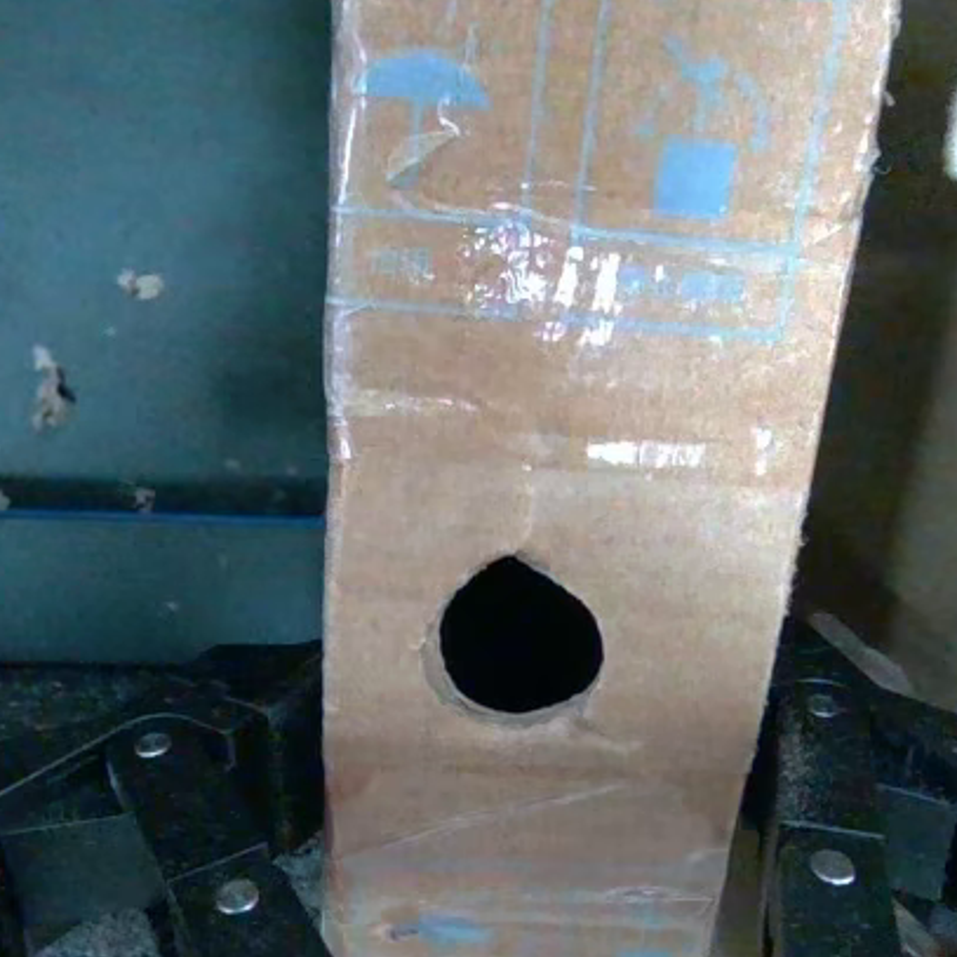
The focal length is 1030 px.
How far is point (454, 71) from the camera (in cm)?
9.5
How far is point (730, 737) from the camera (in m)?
0.118
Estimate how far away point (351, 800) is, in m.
0.121
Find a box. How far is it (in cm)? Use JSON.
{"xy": [603, 135], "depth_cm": 9.7}
